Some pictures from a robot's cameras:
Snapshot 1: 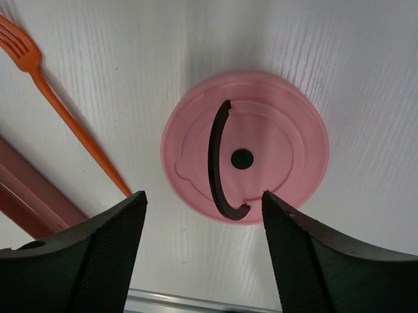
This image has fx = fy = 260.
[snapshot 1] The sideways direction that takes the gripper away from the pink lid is left.
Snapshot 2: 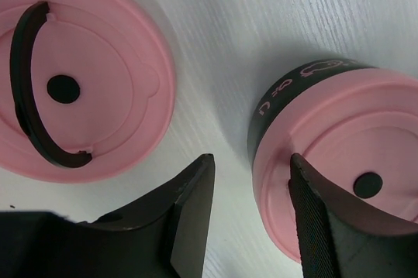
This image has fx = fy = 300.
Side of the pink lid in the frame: right.
